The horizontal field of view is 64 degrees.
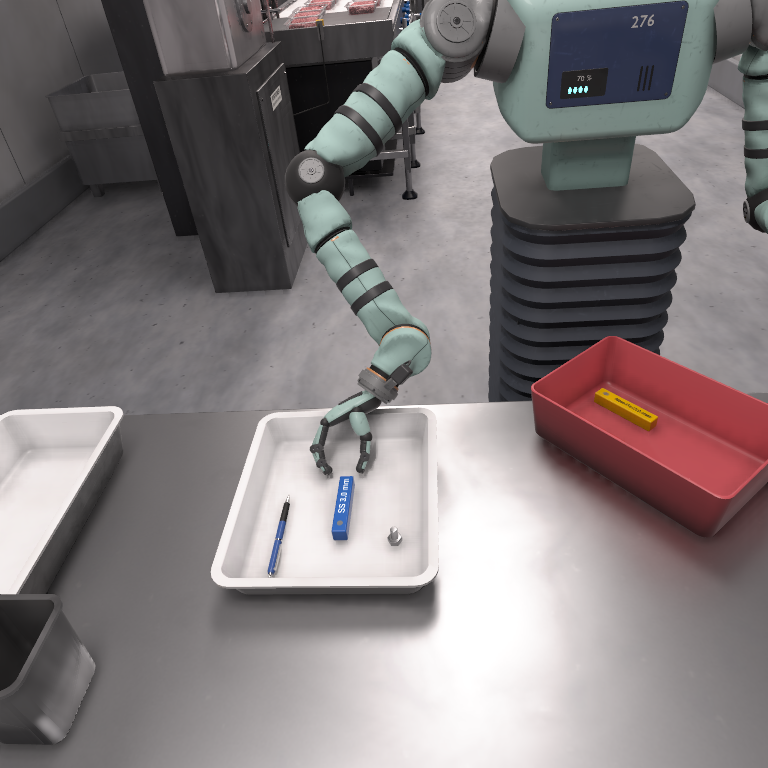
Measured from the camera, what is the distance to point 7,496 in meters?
0.944

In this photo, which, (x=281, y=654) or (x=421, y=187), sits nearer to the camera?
(x=281, y=654)

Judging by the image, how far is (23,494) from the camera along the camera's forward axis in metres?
0.944

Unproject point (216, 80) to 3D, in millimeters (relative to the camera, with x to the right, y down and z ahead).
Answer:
(-646, -1171, 2372)

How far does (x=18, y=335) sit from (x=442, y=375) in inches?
77.63

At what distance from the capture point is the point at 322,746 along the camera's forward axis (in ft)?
2.041

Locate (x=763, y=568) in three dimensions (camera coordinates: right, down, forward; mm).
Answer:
(453, 220, 734)

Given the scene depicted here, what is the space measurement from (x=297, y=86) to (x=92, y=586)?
3291 mm

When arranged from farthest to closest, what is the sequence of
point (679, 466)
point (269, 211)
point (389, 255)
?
point (389, 255)
point (269, 211)
point (679, 466)

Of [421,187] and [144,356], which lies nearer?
[144,356]

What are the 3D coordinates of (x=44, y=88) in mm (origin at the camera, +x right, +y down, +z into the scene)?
(-2220, -1932, 4020)

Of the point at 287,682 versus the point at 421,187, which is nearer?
the point at 287,682

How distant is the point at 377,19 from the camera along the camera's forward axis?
3295 mm

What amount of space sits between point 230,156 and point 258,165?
11.8 cm

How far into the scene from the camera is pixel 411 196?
12.022 feet

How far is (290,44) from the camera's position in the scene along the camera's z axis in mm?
3132

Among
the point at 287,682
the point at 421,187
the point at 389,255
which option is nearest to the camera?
the point at 287,682

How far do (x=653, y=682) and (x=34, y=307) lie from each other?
317.9cm

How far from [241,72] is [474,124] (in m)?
2.833

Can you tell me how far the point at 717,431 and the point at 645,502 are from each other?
0.595 ft

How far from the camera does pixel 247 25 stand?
2512mm

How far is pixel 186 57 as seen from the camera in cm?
239.2

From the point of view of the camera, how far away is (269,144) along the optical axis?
2587mm
